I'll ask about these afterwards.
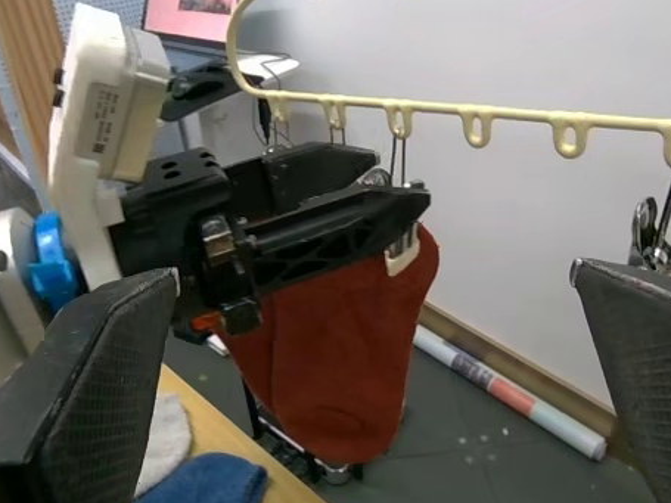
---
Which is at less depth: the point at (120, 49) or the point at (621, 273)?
point at (621, 273)

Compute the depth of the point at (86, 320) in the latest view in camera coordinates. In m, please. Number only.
0.077

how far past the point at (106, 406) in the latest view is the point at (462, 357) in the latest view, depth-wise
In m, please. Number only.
1.187

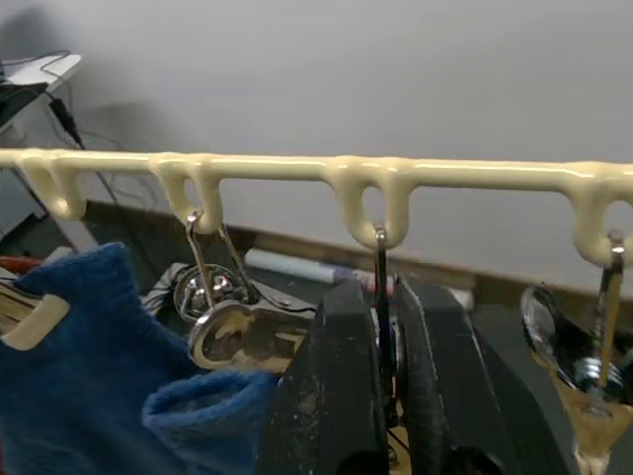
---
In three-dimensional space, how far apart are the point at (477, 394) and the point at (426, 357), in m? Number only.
0.010

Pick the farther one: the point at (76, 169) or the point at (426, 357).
point at (76, 169)

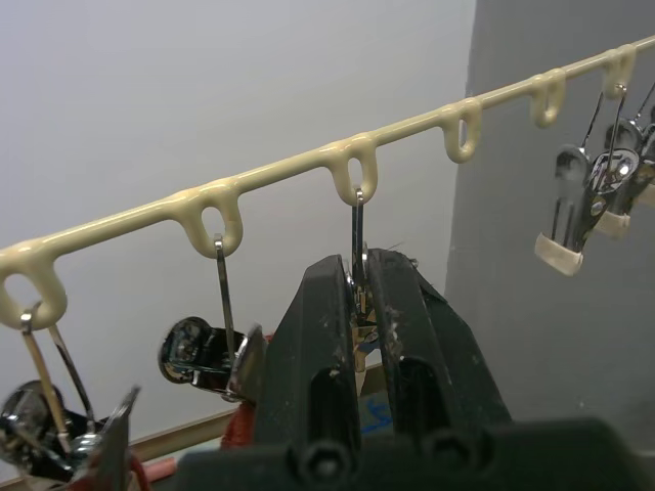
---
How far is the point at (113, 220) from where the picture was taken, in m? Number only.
0.103

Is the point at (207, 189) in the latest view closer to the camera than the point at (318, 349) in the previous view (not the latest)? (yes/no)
no

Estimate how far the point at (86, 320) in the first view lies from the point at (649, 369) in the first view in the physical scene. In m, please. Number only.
0.079

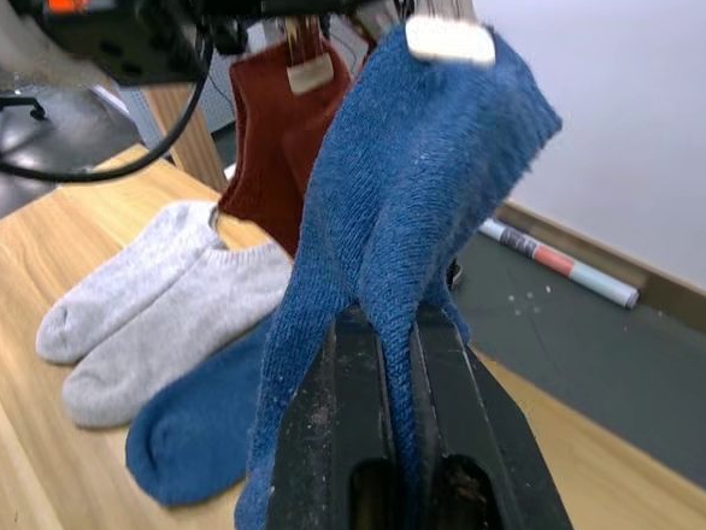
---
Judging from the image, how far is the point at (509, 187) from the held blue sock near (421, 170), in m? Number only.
0.024

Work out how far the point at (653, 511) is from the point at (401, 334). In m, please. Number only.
0.250

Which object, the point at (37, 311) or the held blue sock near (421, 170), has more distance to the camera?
point at (37, 311)

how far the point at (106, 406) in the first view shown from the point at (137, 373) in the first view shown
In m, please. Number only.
0.011

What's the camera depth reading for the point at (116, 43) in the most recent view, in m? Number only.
0.150

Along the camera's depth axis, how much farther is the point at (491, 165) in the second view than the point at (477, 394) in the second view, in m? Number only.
0.041

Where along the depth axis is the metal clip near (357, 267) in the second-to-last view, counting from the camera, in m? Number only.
0.097

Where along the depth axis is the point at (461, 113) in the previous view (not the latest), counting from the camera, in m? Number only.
0.135

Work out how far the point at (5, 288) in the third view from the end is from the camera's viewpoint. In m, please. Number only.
0.164

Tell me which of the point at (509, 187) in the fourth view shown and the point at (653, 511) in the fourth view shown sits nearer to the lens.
point at (509, 187) in the fourth view shown

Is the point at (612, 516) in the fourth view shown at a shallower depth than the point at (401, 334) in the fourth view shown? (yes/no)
no

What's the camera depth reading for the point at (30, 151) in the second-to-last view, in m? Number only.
0.628

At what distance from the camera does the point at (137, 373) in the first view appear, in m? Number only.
0.085

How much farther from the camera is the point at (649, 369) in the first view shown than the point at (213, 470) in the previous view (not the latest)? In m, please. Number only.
0.033

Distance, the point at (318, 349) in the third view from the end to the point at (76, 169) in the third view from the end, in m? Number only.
0.097

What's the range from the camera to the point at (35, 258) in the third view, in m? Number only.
0.096

